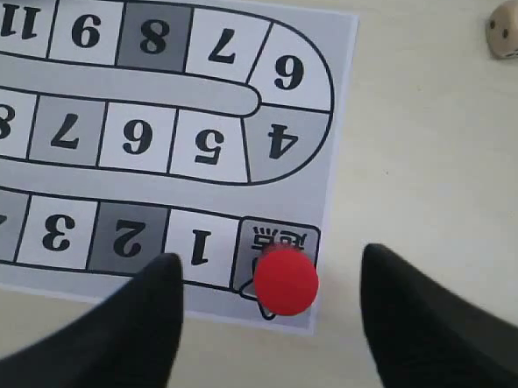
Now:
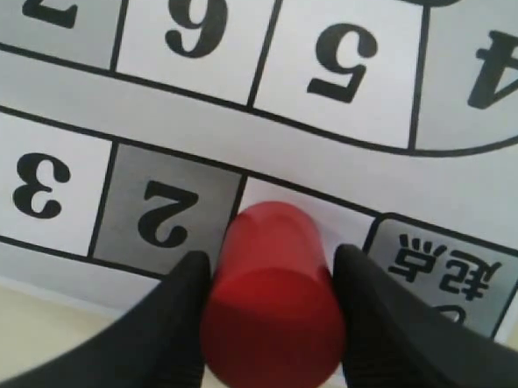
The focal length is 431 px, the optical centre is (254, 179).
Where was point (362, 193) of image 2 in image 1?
[230, 208]
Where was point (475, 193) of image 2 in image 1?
[284, 199]
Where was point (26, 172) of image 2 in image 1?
[50, 226]
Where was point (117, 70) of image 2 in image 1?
[99, 165]
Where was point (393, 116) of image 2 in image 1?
[237, 168]
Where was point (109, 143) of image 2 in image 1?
[96, 203]
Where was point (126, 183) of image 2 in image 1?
[106, 223]
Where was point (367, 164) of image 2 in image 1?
[230, 193]
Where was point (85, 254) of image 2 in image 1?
[84, 268]
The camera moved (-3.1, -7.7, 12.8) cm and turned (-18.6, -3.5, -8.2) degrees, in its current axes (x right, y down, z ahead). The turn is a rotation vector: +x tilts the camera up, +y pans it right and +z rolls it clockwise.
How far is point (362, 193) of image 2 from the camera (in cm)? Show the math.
In image 1: (230, 208)
Lens distortion: small
Without the rotation = (230, 208) rotated by (18.6, 3.5, 8.2) degrees = (262, 64)
Disparity in y = 64 − 193 = -129 px
Pixels from centre = 64 − 179 = -115 px
Depth = (focal length × move down − pixels from centre × move ahead) / disparity = (431 × (-7.7) − (-115) × 12.8) / (-129) = (-3318.7 − (-1472)) / (-129) = -1846.7 / (-129) = 14.3 cm
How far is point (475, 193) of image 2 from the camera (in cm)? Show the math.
In image 1: (284, 199)
Lens distortion: small
Without the rotation = (284, 199) rotated by (18.6, 3.5, 8.2) degrees = (319, 62)
Disparity in x = 319 − 475 = -156 px
Pixels from centre = 319 − 254 = 65 px
Depth = (focal length × move right − pixels from centre × move ahead) / disparity = (431 × (-3.1) − 65 × 12.8) / (-156) = (-1336.1 − 832) / (-156) = -2168.1 / (-156) = 13.9 cm
